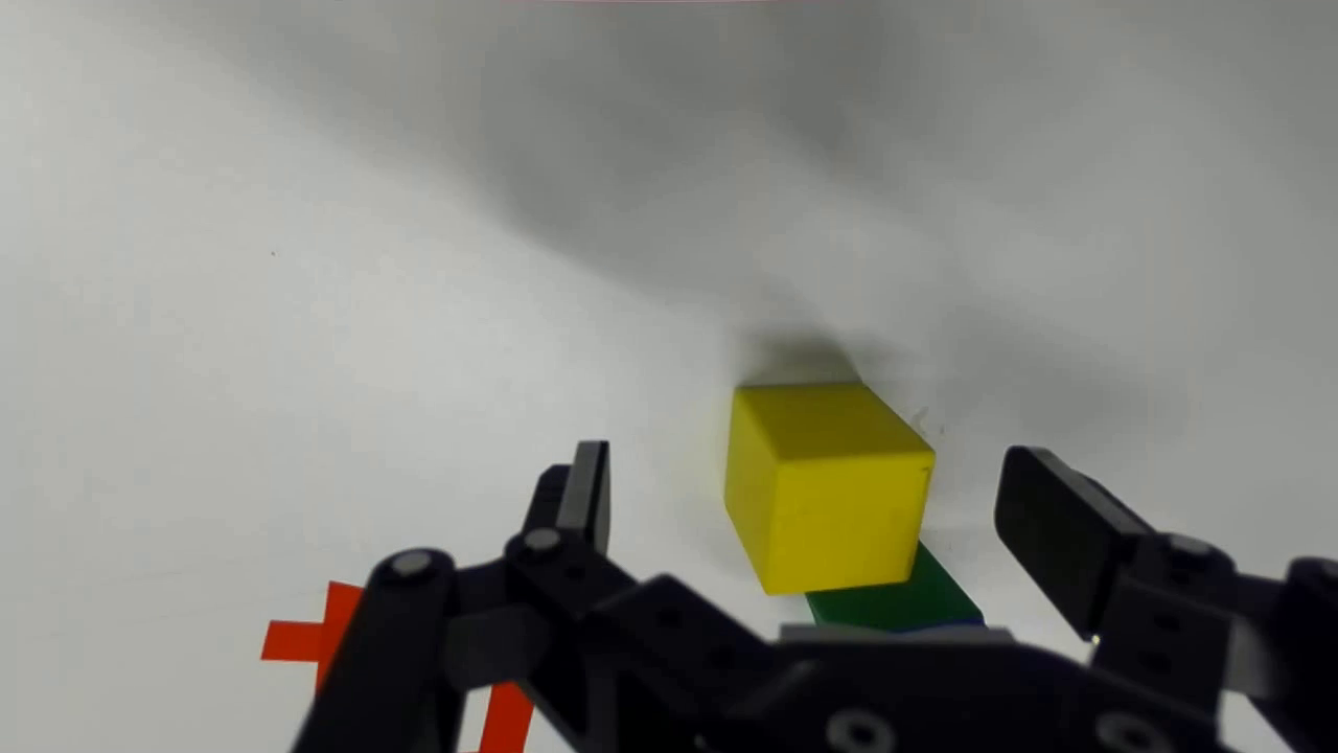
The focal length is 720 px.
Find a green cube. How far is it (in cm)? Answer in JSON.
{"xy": [926, 602], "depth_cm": 25.4}
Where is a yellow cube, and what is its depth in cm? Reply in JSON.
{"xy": [829, 469], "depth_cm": 20.8}
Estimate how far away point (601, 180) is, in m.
0.213
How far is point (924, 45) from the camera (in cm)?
21.4
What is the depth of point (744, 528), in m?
0.240
